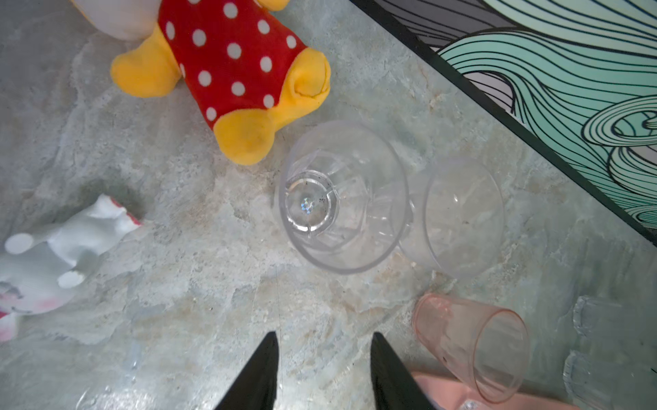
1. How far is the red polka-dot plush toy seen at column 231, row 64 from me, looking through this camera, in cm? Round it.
around 14 cm
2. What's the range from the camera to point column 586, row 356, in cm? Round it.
around 39 cm
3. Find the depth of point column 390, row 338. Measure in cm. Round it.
around 25 cm
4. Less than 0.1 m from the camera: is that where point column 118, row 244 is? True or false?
false
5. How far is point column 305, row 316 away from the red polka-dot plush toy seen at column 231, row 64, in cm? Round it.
around 20 cm
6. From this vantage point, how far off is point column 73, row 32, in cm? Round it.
around 16 cm
